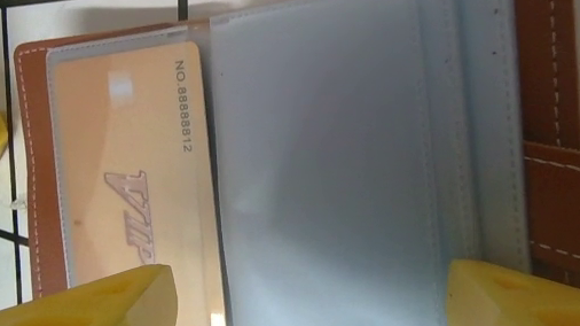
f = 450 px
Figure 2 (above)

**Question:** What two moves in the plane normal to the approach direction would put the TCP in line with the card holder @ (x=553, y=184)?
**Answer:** 4.7cm to the right, 2.2cm up

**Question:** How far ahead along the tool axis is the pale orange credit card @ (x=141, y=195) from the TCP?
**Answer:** 3.8cm

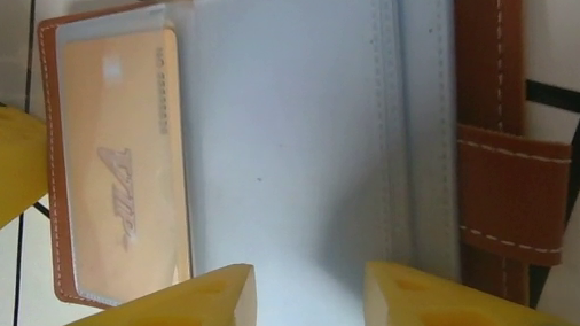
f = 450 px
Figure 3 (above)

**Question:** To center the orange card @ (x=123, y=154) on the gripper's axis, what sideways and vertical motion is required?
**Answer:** 5.7cm to the left, 0.0cm up

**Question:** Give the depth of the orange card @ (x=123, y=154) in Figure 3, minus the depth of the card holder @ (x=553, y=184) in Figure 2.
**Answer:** 5.2cm

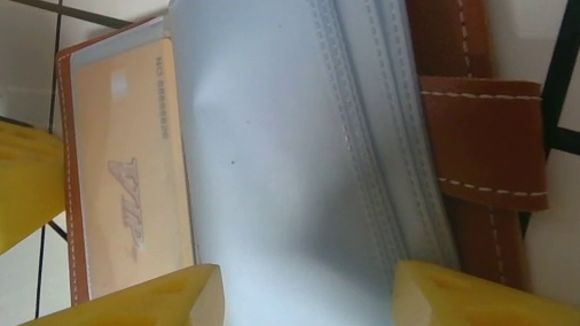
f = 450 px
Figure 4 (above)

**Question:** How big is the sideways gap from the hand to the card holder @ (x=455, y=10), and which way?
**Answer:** 2.8cm to the right

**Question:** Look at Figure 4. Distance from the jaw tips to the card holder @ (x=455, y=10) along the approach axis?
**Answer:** 1.9cm

